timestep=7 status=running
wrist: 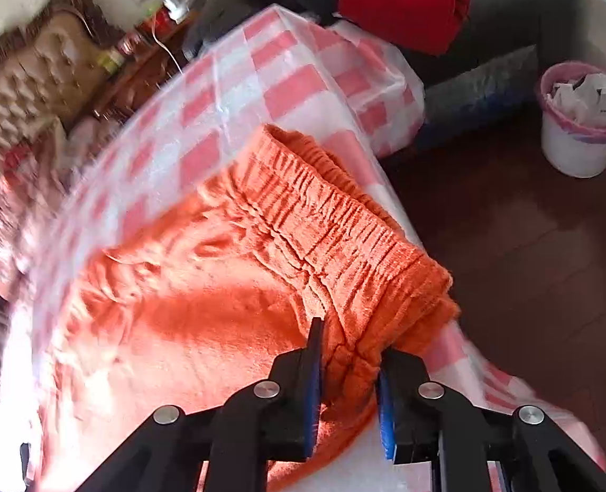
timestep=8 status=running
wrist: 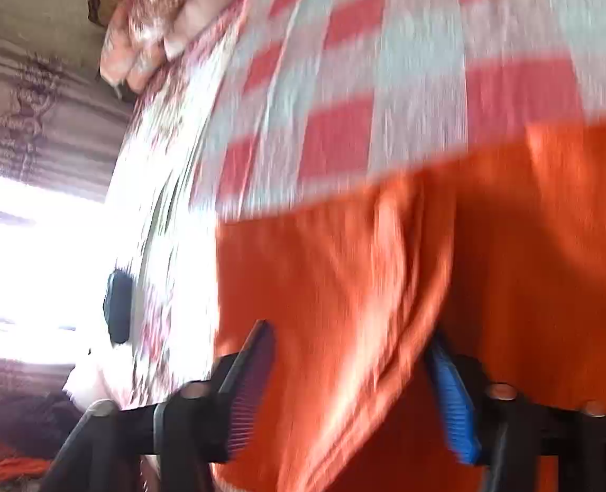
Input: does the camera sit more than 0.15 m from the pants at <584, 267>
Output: No
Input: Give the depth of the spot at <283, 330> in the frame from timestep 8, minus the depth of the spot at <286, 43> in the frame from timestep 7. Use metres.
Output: -0.135 m
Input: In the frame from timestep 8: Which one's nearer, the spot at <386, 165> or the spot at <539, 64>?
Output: The spot at <539, 64>
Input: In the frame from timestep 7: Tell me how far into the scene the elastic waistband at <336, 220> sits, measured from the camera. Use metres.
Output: Approximately 0.128 m
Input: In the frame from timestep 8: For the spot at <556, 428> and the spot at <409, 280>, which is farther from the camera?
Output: The spot at <409, 280>
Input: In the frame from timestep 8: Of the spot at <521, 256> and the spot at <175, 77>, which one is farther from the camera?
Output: The spot at <175, 77>
